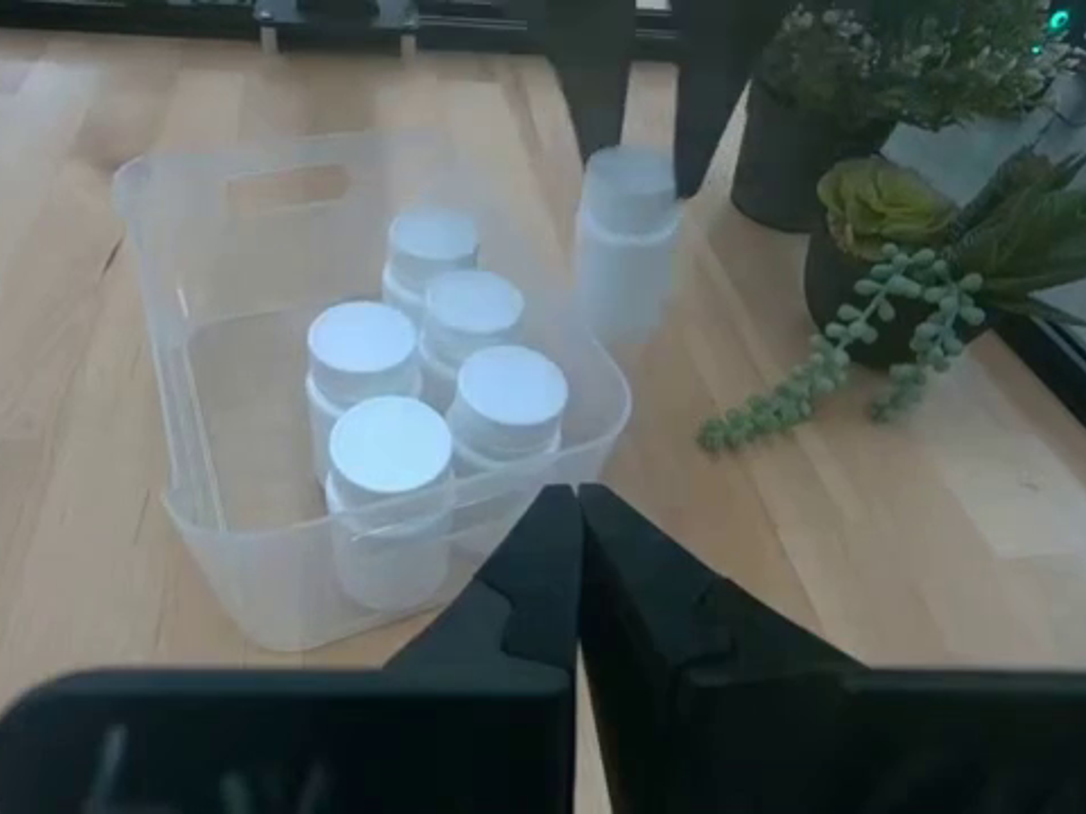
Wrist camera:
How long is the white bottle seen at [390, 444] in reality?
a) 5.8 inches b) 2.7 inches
b)
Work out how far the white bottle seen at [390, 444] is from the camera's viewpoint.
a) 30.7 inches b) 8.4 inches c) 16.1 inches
b)
